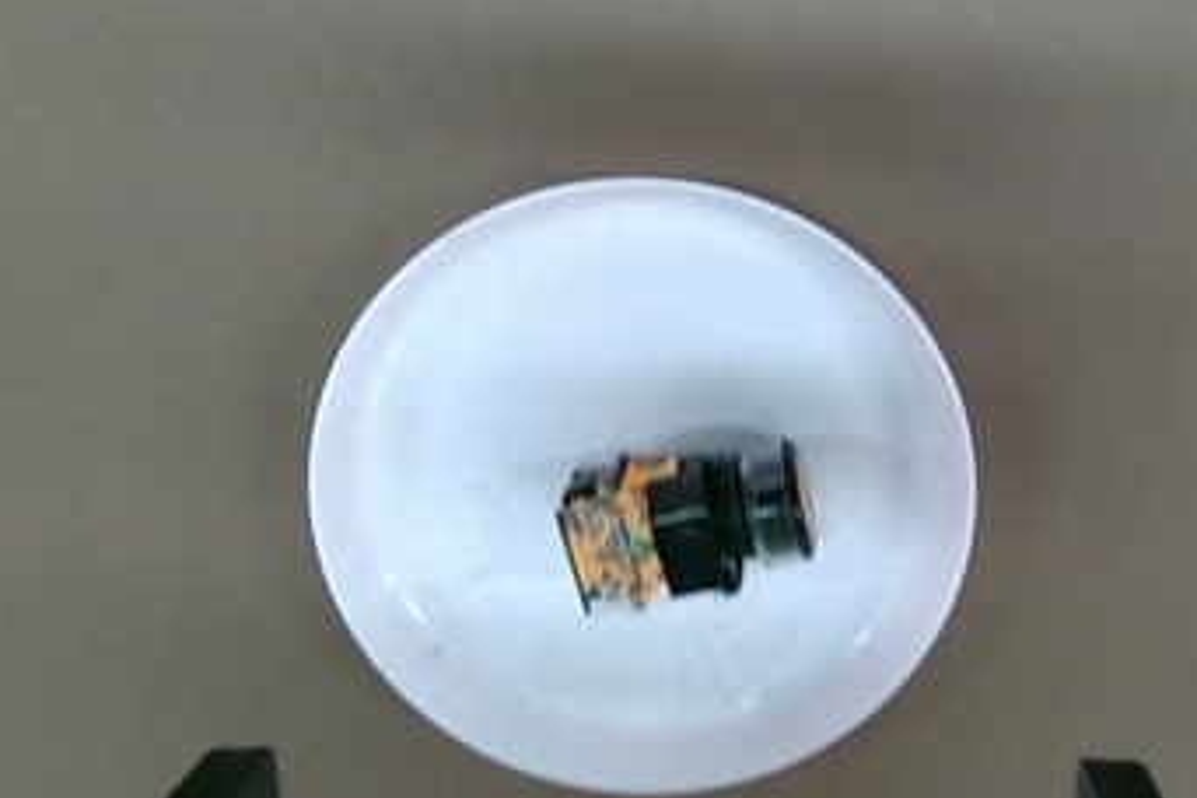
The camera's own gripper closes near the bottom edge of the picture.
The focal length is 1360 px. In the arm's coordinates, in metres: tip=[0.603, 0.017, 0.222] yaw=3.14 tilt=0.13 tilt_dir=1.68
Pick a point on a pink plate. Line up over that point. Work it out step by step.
Pink plate: at (645, 313)
Going straight down, the gripper lands at: (719, 324)
Error right in the picture ≈ -0.020 m
Error up in the picture ≈ 0.004 m
Picture right, in the arm's axes = (cos(yaw), sin(yaw)) = (cos(3.14), sin(3.14)) = (-1.000, 0.002)
Picture up, in the arm's axes = (-sin(yaw), cos(yaw)) = (-0.002, -1.000)
Move = error right × picture right + error up × picture up = -0.020 × (-1.000, 0.002) + 0.004 × (-0.002, -1.000) = (0.020, -0.004) m
New position = tip + move = (0.603, 0.017) + (0.020, -0.004) = (0.623, 0.013) m
Length of the move = √(0.020² + (-0.004)²) = 0.02040 m
Lined up before moving (within 0.02 m)? 0.02040 ≥ 0.02, so no
